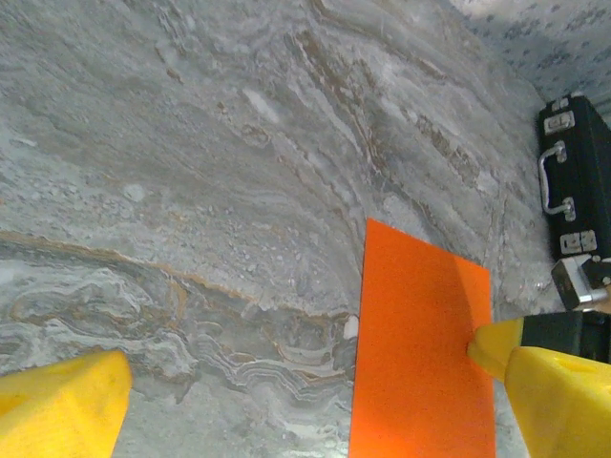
Relative to the claw's center line in the wrist camera, how far up or down is the orange paper at <423, 400>? I need it in cm. Just the number. Count up as positive.
=> -19.5
Test item: indicate whether the orange paper at <423, 400> is located left or right of the gripper.
=> right
What's the approach-axis offset to the orange paper at <423, 400> from the fingertips? I need it in cm. Just the number.
=> 15.5
